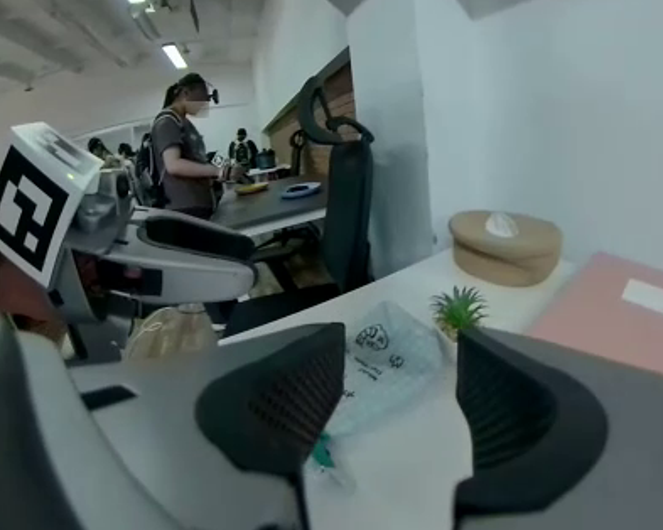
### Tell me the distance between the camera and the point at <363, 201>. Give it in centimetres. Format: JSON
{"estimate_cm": 50}

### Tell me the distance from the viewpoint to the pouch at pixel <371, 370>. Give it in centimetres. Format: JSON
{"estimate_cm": 30}

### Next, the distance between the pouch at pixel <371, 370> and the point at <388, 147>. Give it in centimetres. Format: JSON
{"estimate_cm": 59}

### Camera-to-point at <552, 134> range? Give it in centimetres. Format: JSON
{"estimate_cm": 35}

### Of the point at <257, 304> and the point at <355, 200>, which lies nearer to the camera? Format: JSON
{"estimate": "point at <355, 200>"}

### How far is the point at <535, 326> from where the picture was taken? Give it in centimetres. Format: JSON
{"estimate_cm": 22}

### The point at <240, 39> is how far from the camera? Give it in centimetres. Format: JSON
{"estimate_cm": 336}

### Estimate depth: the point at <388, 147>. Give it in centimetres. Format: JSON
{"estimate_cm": 65}

